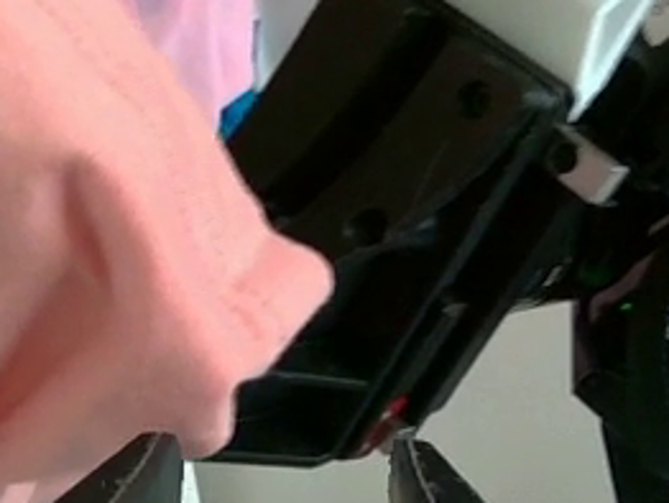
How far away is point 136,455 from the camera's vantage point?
0.423ft

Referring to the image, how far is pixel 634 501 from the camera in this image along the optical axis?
34.6cm

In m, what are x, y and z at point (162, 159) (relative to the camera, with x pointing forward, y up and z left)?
(0.163, 0.015, 0.028)

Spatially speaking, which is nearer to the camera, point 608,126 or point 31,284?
point 31,284

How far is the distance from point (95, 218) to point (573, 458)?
2.297ft

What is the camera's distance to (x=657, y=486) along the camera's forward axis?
0.339 metres

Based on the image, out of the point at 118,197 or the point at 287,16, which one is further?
the point at 287,16

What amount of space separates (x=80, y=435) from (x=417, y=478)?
0.069 meters

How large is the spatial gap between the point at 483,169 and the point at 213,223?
0.075 m

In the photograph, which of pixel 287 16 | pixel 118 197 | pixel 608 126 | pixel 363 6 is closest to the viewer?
pixel 118 197

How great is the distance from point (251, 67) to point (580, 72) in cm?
44.0

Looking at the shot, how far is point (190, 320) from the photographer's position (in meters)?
0.157

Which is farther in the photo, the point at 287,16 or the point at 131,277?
the point at 287,16

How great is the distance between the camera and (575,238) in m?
0.296

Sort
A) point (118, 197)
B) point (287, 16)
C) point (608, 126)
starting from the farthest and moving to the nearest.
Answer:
point (287, 16) → point (608, 126) → point (118, 197)

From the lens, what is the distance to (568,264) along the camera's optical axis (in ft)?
0.996

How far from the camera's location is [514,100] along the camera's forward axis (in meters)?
0.216

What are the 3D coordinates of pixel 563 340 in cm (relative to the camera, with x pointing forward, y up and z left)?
(77.8, -7.0, -17.7)

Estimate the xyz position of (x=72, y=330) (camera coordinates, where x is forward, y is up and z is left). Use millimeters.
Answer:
(160, -13, 42)

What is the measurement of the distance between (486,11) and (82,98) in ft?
0.352

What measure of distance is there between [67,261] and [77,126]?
0.068ft

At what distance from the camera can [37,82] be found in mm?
151

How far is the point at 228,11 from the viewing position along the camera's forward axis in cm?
60.2
